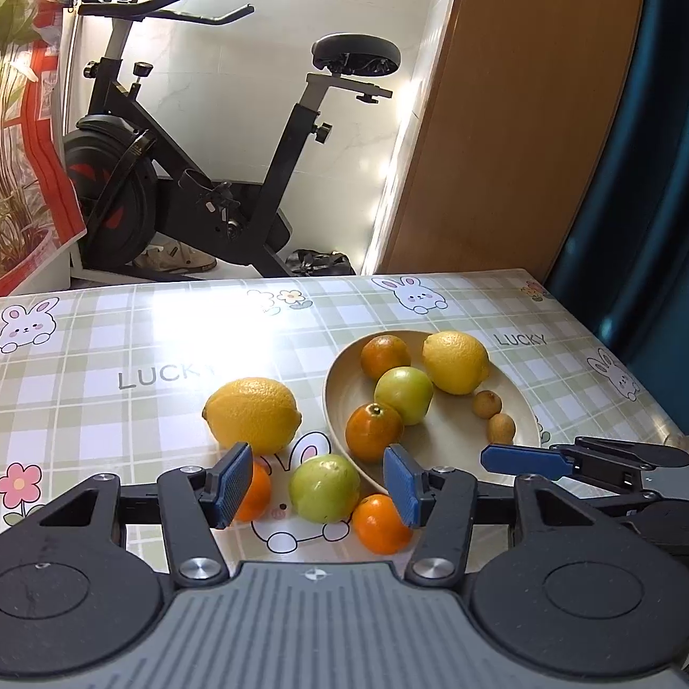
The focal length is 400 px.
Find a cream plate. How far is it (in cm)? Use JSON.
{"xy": [522, 433], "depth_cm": 30.5}
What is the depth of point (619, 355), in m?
0.52
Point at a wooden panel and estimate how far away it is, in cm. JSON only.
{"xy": [510, 138], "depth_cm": 47.8}
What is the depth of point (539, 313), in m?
0.49
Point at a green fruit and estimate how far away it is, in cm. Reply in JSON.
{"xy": [325, 488], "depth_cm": 21.9}
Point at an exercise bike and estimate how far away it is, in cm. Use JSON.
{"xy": [197, 175], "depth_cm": 75.8}
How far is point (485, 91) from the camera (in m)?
0.44
